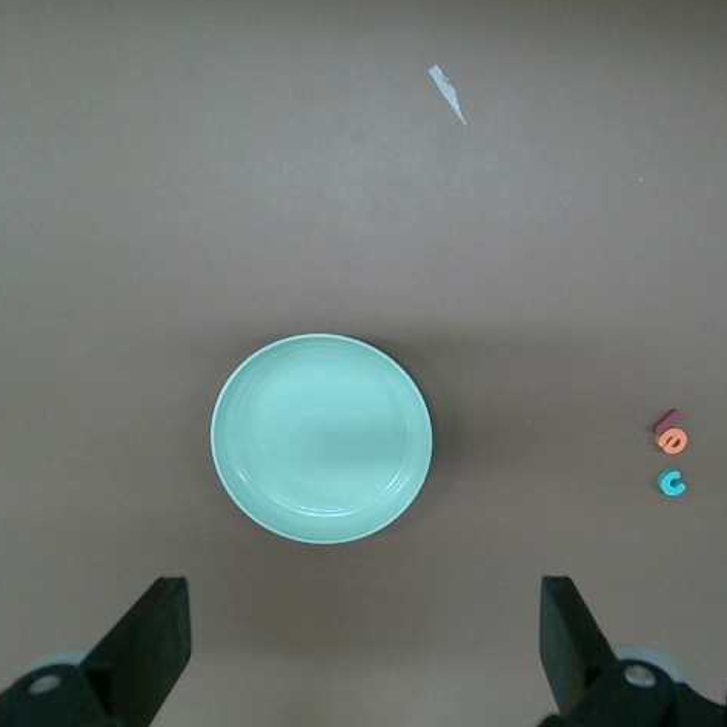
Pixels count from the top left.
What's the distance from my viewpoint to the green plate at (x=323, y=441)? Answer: 55.2 centimetres
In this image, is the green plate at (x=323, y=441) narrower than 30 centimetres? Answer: yes
